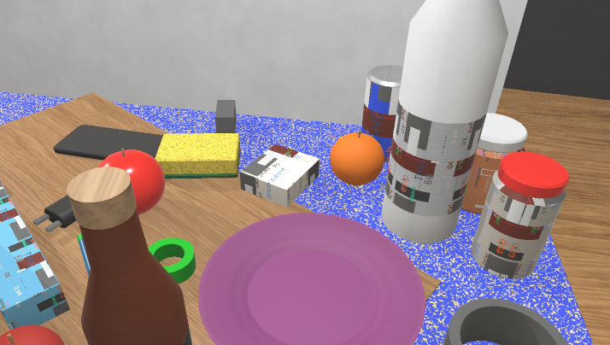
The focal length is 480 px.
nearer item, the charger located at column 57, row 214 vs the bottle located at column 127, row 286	the bottle
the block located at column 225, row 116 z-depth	71.2 cm
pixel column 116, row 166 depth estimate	52.6 cm
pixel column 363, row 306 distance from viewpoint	46.0 cm
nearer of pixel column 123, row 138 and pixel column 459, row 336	pixel column 459, row 336
